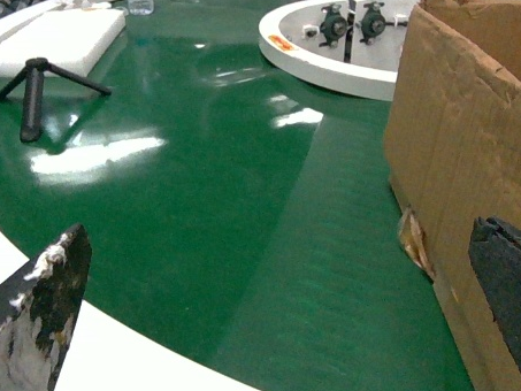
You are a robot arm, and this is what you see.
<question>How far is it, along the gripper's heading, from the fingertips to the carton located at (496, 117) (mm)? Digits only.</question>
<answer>164</answer>
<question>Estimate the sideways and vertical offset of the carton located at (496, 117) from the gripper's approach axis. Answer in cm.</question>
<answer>14.0 to the right, 6.1 down</answer>
